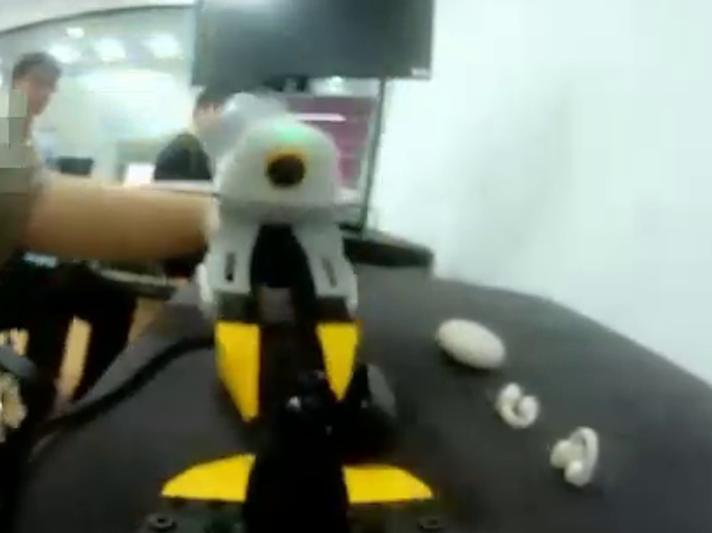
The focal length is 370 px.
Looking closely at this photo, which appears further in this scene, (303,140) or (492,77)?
(492,77)

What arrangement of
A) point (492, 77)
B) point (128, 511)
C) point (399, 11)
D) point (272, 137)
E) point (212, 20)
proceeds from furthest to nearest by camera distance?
point (492, 77)
point (212, 20)
point (399, 11)
point (272, 137)
point (128, 511)

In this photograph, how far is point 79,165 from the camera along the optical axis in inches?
72.92

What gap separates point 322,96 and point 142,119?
7.242 feet

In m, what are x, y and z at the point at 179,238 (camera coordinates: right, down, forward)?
(-0.153, -0.026, 0.299)

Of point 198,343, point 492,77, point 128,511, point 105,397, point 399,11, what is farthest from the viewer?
point 492,77

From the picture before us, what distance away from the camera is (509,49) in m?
0.955

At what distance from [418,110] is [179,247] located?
5.358 ft

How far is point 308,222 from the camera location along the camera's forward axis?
235mm

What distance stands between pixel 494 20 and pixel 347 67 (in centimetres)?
76.5

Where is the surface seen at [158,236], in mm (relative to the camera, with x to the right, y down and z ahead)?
(-171, -28, 291)

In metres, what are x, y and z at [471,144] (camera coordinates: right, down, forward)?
(0.411, -0.426, 1.208)

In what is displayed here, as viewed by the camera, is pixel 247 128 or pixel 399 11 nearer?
pixel 247 128

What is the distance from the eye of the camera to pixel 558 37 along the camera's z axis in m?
0.728

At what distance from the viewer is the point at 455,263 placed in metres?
1.259

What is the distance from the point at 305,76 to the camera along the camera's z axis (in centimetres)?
71.8

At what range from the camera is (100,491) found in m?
0.087

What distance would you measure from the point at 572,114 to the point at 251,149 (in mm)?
839

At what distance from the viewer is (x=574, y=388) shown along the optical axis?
266 mm

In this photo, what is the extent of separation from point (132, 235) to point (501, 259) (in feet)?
3.107

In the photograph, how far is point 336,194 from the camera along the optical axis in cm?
22.8

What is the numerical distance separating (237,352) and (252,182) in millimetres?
101

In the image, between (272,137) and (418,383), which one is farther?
(418,383)
